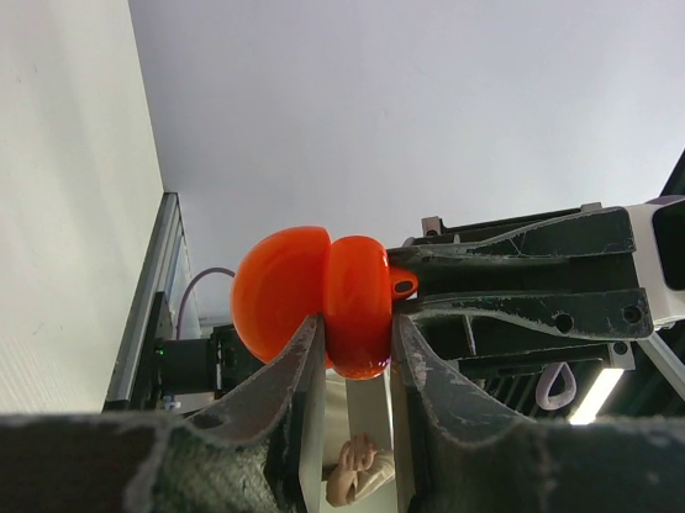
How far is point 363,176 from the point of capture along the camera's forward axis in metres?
0.794

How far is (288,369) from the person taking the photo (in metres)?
0.097

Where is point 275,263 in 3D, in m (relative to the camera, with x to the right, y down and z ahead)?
(-0.020, 0.002, 0.146)

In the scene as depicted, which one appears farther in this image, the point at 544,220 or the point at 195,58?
the point at 195,58

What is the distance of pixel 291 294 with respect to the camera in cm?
14.6

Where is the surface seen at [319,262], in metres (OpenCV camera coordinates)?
(-0.007, 0.002, 0.146)

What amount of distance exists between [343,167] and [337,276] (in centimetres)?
66.0

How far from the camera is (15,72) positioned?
0.288 metres

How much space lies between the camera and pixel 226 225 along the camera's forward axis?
815mm

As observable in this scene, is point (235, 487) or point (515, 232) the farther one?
point (515, 232)

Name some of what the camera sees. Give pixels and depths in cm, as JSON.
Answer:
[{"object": "glossy red clamshell charging case", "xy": [286, 291], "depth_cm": 14.6}]

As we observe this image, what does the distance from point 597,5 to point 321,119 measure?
1.415 ft

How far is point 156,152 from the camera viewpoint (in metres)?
0.656

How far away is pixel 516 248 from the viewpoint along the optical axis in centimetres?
19.0

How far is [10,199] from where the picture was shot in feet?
0.910

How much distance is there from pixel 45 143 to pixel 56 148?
18mm

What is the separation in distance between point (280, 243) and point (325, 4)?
573mm

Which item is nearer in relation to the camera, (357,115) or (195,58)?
(195,58)
